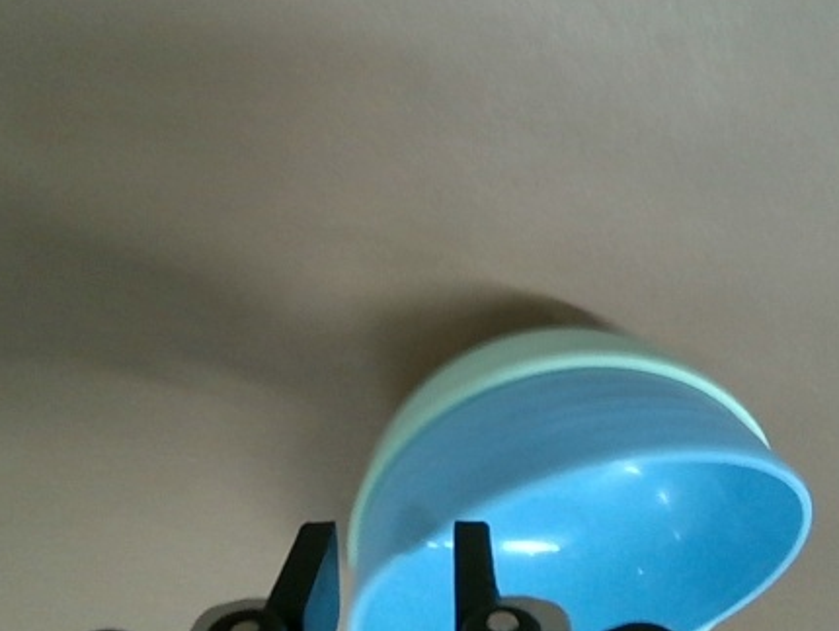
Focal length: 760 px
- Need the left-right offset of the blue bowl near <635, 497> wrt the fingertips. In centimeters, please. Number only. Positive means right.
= +7.4
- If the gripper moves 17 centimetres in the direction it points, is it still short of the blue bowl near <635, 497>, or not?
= No
